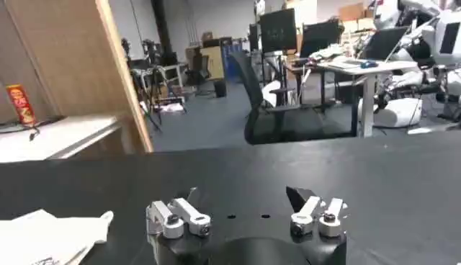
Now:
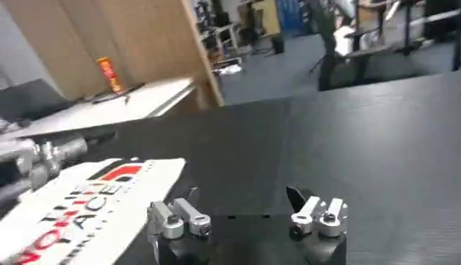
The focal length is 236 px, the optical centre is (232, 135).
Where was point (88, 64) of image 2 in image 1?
out of view
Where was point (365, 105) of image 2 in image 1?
[246, 166]
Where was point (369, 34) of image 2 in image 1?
[290, 92]
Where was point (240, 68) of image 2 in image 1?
[182, 107]
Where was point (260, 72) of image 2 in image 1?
[200, 113]
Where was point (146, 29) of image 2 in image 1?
[74, 62]
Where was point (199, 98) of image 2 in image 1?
[124, 139]
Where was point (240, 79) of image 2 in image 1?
[180, 119]
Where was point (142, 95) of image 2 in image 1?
[55, 131]
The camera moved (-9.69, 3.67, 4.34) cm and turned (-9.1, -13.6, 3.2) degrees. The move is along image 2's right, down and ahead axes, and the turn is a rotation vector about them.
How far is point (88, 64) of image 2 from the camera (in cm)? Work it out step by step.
Match in image 1: out of view, so can't triangulate
Estimated depth ≈ 167.6 cm
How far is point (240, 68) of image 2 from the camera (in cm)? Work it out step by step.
Match in image 1: (182, 107)
Lens distortion: small
Without the rotation = (182, 107) rotated by (9.1, 13.6, -3.2) degrees = (236, 70)
Disparity in x = 236 - 240 = -4 px, too small to triangulate
Estimated depth ≈ 472.0 cm
